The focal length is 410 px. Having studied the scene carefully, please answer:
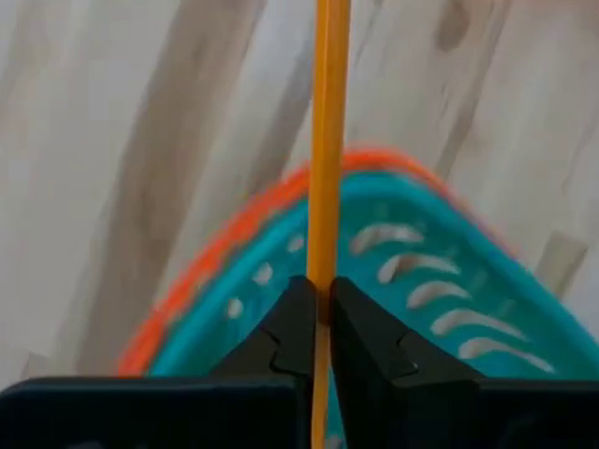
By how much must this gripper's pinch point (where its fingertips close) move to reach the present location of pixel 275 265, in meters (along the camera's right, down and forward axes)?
(-0.022, 0.004, 0.127)

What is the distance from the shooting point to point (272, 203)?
0.232 m

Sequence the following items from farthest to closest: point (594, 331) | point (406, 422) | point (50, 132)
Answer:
1. point (594, 331)
2. point (50, 132)
3. point (406, 422)

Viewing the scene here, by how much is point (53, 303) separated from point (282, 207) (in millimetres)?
140

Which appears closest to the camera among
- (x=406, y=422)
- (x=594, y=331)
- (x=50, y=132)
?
(x=406, y=422)

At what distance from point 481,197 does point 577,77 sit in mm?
94

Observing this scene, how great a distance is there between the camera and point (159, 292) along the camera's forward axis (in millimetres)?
230

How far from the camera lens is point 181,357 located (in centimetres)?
23.4

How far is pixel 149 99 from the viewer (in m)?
0.216

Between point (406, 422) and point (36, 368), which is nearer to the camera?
point (406, 422)

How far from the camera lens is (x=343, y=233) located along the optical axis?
9.29 inches

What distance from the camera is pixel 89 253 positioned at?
22.1 centimetres

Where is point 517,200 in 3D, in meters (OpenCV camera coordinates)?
(0.137, -0.015, 0.255)

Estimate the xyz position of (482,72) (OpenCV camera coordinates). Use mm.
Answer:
(108, -90, 241)

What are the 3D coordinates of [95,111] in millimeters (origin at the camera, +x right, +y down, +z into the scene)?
(-109, -60, 213)

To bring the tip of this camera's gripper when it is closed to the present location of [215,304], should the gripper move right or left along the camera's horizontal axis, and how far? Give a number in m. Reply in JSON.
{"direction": "left", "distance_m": 0.057}

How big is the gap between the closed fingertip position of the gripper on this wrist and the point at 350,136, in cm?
14.5

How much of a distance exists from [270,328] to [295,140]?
0.557 ft

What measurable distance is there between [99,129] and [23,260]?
84 millimetres

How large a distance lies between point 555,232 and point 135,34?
10.97 inches

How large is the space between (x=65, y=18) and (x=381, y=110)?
0.576 ft

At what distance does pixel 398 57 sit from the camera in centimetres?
23.3

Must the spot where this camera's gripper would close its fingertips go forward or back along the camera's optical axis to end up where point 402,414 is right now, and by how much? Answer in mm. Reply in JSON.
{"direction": "back", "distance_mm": 59}

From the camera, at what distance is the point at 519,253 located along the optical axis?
261 mm

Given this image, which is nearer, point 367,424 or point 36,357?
point 367,424

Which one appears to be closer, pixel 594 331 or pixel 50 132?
pixel 50 132

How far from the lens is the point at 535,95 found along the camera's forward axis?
248 mm
